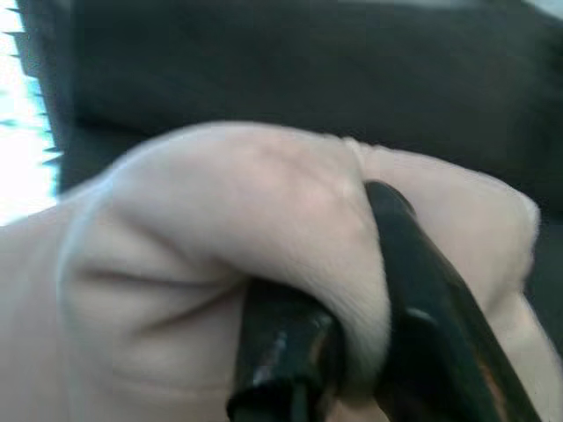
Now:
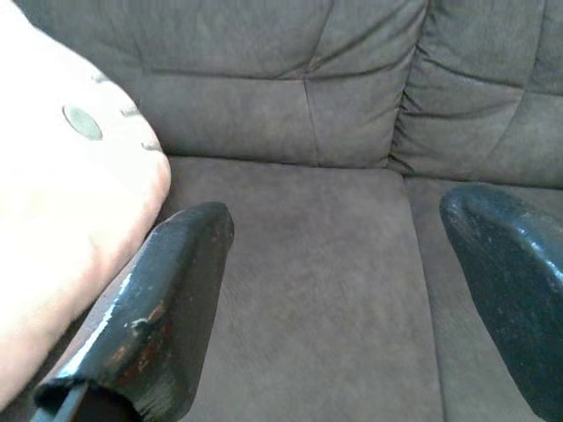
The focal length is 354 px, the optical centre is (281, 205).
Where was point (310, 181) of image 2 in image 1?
out of view
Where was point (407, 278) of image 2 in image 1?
out of view
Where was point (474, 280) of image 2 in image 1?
on the gripper
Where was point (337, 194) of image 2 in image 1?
out of view
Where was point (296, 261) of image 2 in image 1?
out of view
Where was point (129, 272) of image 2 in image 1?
on the gripper
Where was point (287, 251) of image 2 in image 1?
out of view
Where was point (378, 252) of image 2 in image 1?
out of view
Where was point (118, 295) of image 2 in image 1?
on the gripper
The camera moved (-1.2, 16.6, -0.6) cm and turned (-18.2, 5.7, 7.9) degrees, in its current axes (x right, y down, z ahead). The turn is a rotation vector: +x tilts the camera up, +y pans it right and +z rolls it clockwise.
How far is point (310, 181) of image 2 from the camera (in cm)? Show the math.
In image 1: out of view, so can't triangulate
Depth by eye ≈ 49.4 cm
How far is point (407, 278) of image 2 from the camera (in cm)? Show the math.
In image 1: out of view, so can't triangulate
Depth by eye ≈ 39.0 cm
